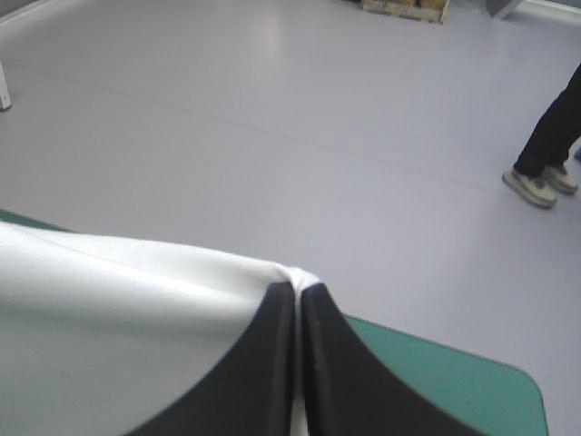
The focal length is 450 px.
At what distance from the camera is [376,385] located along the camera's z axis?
72 mm

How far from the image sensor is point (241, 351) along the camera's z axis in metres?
0.085

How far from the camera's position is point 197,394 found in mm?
70

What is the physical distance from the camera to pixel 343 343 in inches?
3.43

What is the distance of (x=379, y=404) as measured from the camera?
67mm
